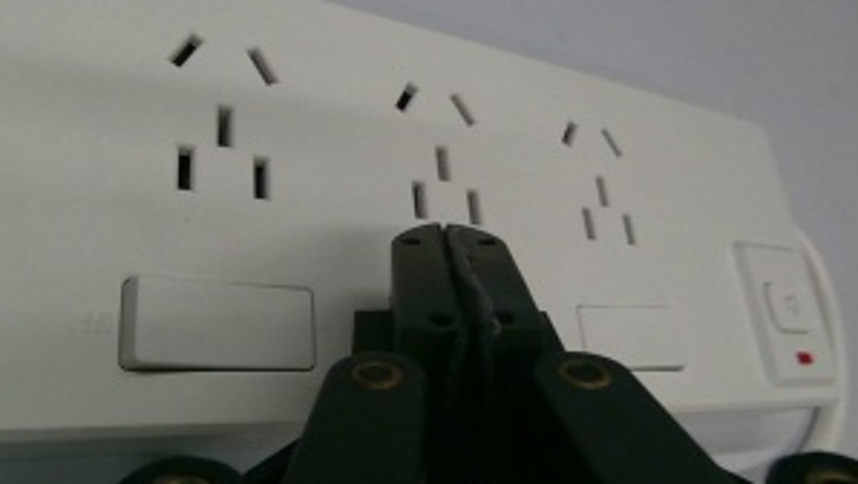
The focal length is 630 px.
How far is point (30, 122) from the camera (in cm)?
9.6
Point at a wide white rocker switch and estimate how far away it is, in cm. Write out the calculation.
Pixel: (214, 324)
Edges: (122, 322), (312, 322)
Span in pixels = 312 − 122 = 190 px
True span ≈ 2.9 cm
Depth = focal length × true span / span in pixels = 630 × 2.9 / 190 = 9.6 cm
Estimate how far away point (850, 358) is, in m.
0.220
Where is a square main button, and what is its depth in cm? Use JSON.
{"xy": [787, 306], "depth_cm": 16.5}
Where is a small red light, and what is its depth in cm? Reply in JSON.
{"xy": [804, 358], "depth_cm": 16.1}
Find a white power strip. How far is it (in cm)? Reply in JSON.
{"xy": [79, 217], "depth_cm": 9.5}
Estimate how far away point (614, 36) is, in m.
0.217
